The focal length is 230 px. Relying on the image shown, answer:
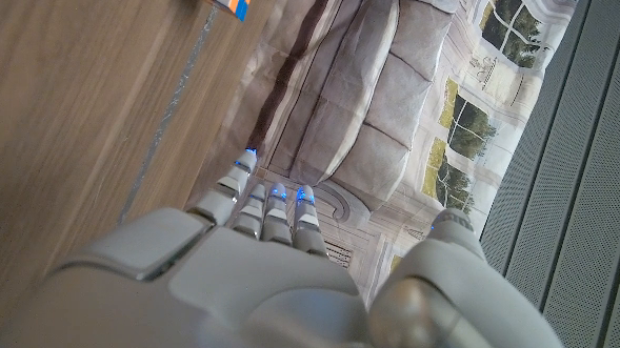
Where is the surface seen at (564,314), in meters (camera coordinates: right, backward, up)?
(1.098, -1.016, -0.565)

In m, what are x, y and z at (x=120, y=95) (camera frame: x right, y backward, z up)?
(-0.175, -0.214, 0.067)

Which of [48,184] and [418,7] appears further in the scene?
[418,7]

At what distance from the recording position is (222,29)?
0.375m

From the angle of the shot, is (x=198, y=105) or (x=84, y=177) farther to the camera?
(x=198, y=105)

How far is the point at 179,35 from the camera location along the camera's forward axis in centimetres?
26.7

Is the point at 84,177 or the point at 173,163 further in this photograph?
the point at 173,163

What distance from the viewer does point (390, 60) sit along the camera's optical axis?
1.988 feet

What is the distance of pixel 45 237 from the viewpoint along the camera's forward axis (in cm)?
19.0

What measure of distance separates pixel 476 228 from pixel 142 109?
33.93 inches

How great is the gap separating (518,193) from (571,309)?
0.555m

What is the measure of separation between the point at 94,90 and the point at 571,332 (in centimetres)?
162.9

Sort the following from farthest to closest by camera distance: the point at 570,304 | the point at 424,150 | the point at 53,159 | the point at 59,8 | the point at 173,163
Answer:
1. the point at 570,304
2. the point at 424,150
3. the point at 173,163
4. the point at 53,159
5. the point at 59,8

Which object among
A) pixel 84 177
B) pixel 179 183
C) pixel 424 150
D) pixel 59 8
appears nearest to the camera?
pixel 59 8

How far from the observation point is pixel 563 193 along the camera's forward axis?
48.35 inches

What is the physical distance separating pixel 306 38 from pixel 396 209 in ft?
1.551

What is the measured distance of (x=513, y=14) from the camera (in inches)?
30.95

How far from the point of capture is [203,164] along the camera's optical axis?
0.553 meters

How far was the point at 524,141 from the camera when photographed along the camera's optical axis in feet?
4.551

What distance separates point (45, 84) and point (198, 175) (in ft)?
1.337

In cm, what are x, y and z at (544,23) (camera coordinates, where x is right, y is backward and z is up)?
(76.0, -80.8, 44.9)

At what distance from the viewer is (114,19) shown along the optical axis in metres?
0.180

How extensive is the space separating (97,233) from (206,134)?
274 mm
